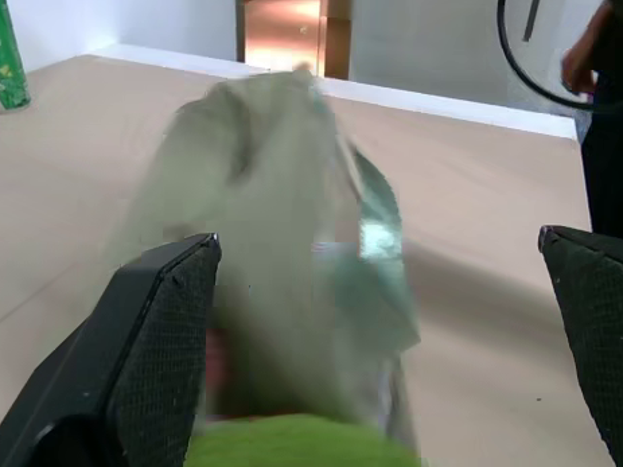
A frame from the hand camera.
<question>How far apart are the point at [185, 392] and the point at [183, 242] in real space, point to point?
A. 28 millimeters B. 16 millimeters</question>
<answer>A.</answer>
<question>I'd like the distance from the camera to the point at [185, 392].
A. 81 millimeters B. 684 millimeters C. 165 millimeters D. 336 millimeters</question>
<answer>A.</answer>
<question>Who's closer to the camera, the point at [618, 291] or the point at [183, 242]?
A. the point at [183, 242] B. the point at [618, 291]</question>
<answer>B.</answer>
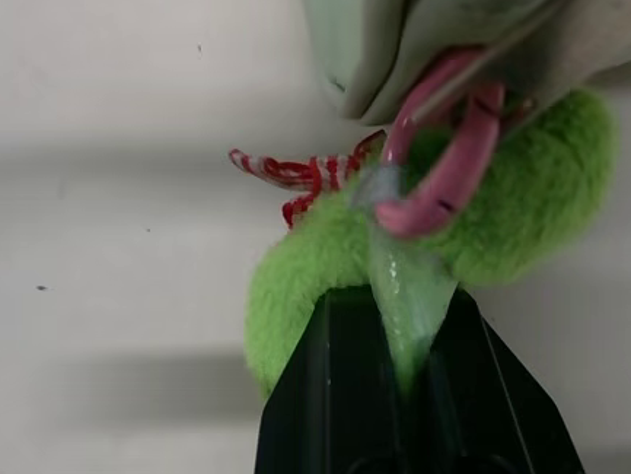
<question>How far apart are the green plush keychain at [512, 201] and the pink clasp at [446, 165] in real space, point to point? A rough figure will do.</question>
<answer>11 millimeters</answer>
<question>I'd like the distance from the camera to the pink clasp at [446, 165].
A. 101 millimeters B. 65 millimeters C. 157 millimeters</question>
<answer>B.</answer>
